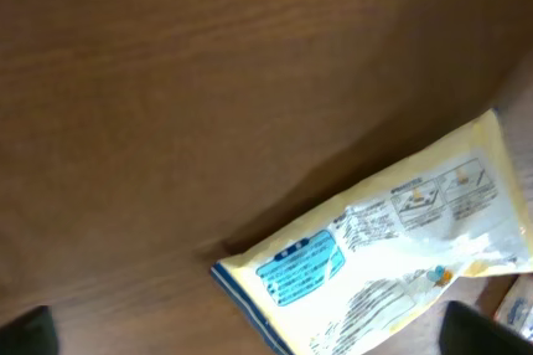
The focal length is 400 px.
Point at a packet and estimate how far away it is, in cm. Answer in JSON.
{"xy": [351, 271], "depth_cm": 28.7}
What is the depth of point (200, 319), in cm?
31.4
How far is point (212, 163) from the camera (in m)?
0.28
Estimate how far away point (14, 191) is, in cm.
27.5
